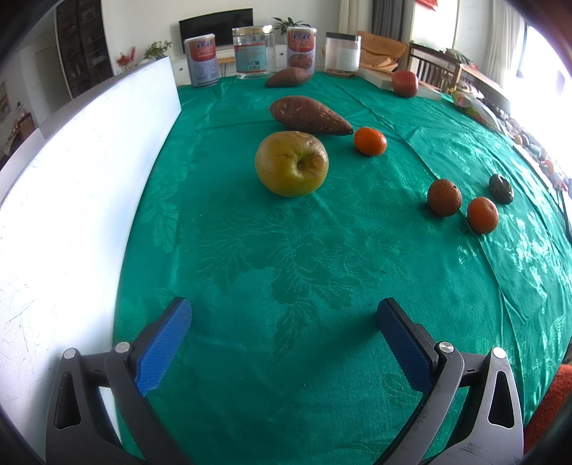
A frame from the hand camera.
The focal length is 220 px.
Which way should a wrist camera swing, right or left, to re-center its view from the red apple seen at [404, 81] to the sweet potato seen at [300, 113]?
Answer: left
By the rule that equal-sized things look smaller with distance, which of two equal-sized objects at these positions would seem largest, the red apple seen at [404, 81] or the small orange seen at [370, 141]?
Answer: the small orange
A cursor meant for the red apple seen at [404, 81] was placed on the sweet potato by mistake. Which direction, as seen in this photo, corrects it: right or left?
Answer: right
